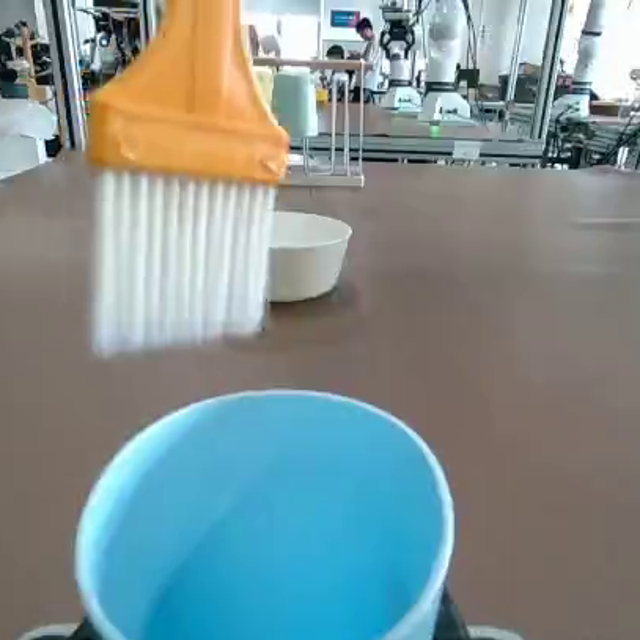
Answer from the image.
Question: Before grasping the brush at pixel 186,159, does the gripper need to go left?
Answer: yes

Question: Robot self-check: advance 0.07 metres in gripper direction; still short of the brush at pixel 186,159?
Answer: no

Question: how much do we translate the arm in the plane normal to the approach direction to target the cup at pixel 271,541
Report lengths in m. Roughly is fine.
Answer: Shift it 0.00 metres left and 0.01 metres up.

Question: Which direction along the image's vertical axis must the gripper shift to point at the brush at pixel 186,159?
Answer: It has to go up to point at the brush at pixel 186,159.

